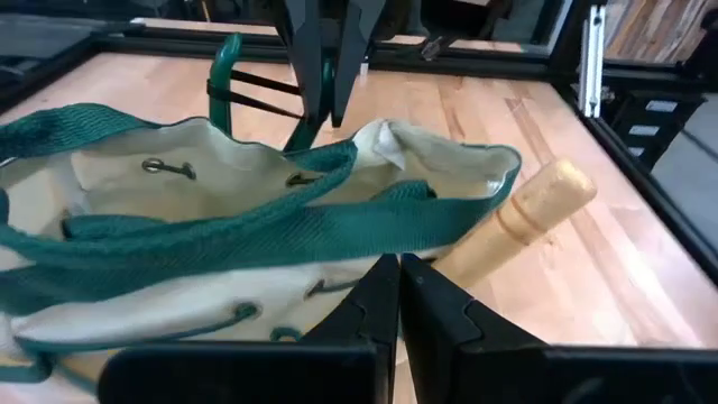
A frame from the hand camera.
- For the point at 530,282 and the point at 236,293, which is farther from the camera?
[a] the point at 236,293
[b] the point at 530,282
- b
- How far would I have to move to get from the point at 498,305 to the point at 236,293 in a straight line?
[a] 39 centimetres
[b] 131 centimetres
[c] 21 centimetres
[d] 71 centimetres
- c
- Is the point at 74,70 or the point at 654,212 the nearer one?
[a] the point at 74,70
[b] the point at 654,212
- b
